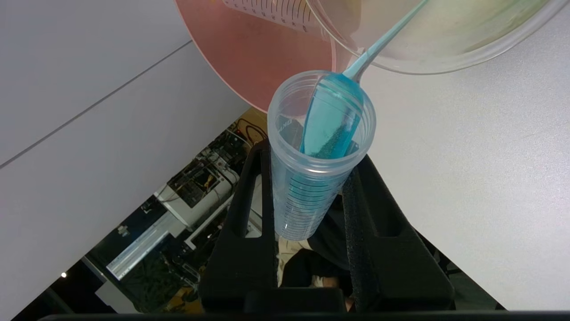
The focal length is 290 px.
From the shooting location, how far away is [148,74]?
37.2cm

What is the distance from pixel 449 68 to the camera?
0.288 ft

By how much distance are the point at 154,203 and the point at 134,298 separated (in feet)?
2.945

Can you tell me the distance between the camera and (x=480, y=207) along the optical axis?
266mm

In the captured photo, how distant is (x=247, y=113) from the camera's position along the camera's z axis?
2281 millimetres

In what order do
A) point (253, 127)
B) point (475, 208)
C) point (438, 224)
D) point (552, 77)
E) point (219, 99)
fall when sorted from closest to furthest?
point (552, 77)
point (475, 208)
point (438, 224)
point (219, 99)
point (253, 127)

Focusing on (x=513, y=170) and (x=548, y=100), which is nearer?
(x=548, y=100)

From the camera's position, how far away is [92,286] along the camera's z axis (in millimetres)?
2700

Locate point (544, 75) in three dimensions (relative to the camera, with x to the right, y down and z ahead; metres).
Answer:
(0.152, -0.048, 0.164)

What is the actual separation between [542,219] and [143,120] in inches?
19.15

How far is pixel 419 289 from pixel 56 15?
309 millimetres

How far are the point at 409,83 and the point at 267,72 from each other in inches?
4.75

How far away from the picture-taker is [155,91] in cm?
41.2

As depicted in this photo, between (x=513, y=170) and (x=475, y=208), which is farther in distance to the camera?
(x=475, y=208)

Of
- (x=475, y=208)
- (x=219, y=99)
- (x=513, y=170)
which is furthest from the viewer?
(x=219, y=99)

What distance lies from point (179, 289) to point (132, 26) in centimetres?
283.3

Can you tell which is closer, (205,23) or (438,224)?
(205,23)

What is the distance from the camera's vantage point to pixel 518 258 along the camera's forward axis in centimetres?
27.7

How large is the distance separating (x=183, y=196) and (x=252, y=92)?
2566mm

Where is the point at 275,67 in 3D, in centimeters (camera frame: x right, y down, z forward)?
(-0.6, -8.2, 25.9)

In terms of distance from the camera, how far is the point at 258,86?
0.256m

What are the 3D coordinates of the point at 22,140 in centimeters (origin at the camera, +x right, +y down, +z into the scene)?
(-26.7, -1.9, 29.2)

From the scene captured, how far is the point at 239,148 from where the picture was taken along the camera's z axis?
9.024ft
